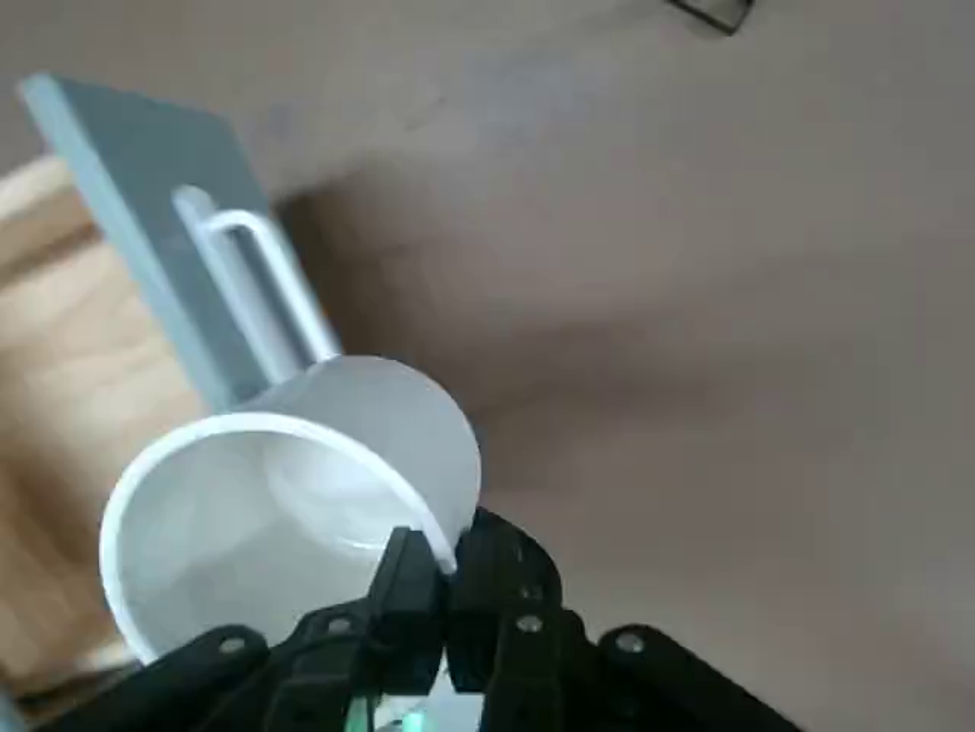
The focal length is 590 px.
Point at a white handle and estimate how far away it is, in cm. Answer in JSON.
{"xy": [279, 357], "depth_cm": 31.2}
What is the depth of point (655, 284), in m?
0.545
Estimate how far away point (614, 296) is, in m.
0.552
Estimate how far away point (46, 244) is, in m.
0.416
